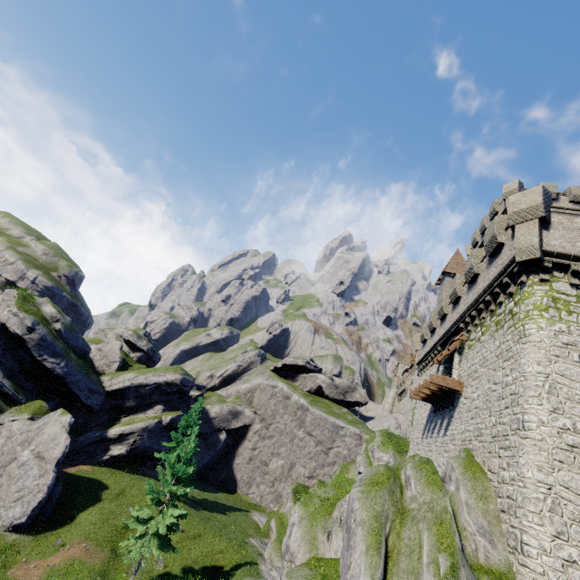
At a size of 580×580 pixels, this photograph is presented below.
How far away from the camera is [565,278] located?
1220 cm

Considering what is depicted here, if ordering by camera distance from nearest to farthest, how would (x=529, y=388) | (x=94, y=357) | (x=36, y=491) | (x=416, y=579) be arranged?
(x=416, y=579), (x=529, y=388), (x=36, y=491), (x=94, y=357)

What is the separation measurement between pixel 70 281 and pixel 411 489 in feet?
225

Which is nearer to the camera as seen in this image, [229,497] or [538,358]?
[538,358]

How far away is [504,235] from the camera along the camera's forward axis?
593 inches

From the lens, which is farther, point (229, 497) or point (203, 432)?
point (203, 432)

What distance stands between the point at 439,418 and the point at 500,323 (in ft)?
29.8

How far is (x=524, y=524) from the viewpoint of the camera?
29.9ft

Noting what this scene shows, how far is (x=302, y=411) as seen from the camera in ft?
153

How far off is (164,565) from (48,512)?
37.8 ft

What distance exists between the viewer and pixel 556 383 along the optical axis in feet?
34.2

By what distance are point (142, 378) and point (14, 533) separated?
17406 mm

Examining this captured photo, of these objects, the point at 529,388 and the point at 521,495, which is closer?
the point at 521,495

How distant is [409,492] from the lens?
10930mm

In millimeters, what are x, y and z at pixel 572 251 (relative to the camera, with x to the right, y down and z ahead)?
(12016, -1639, 12344)

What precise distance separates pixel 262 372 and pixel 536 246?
5188 cm

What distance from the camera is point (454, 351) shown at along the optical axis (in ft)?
71.8

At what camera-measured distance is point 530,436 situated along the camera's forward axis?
1002 cm

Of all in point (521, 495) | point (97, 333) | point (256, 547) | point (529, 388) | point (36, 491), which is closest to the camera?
point (521, 495)

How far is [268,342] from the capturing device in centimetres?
7650

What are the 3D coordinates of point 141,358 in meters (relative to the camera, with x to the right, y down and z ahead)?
(-24.03, 11.10, 47.03)

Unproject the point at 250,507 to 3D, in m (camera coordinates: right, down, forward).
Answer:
(-5.63, 30.99, 41.41)

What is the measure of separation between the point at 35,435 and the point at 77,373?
24.9 feet
